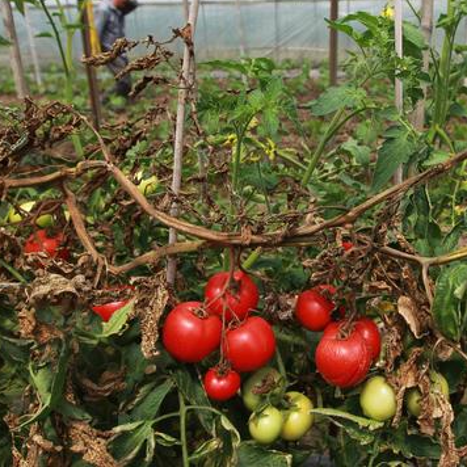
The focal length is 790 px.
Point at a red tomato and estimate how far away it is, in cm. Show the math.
Pixel: (343, 356)
Endpoints: (337, 323), (348, 386)
Span in the image = √((348 - 337)² + (386 - 323)²) = 64 px
Actual span ≈ 7.4 cm
Depth = focal length · actual span / span in the image = 790 · 7.4 / 64 = 91.3 cm
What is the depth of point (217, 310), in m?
0.940
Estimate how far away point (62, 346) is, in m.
0.934
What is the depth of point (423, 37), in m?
1.151
